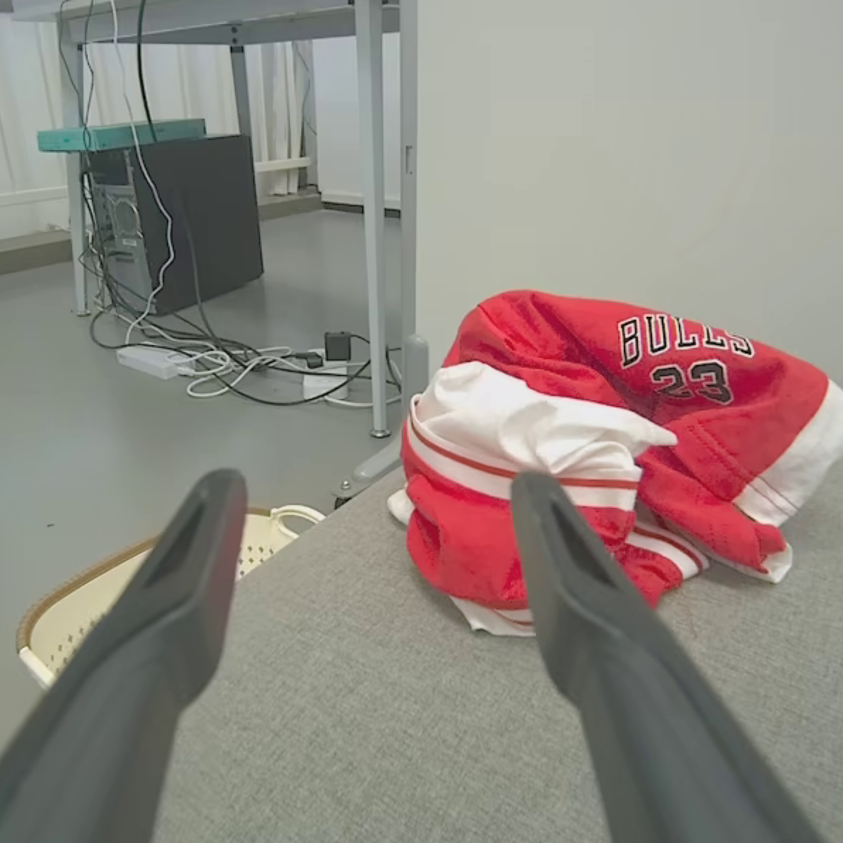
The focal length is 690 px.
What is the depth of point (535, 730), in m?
0.258
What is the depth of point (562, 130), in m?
0.811
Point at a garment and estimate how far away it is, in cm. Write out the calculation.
Position in the image: (686, 426)
Edges: (406, 425), (777, 528)
Size in pixels = √((777 − 406)² + (528 − 425)²) = 385 px
Real size ≈ 18.6 cm
Depth = focal length × real size / size in pixels = 690 × 18.6 / 385 = 33.3 cm
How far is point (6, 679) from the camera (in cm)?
81.1
